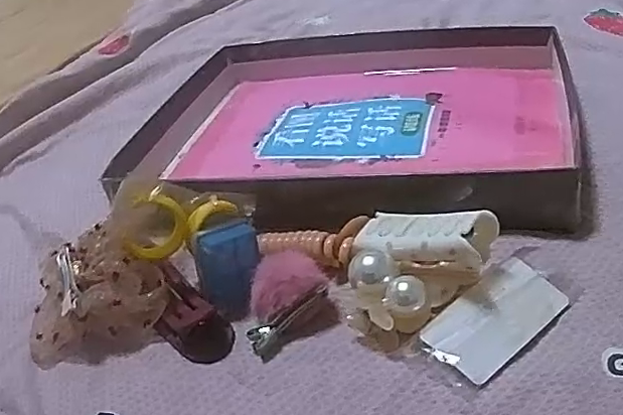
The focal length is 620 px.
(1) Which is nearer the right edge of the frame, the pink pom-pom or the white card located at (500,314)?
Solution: The white card
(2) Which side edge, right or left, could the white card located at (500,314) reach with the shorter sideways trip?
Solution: Right
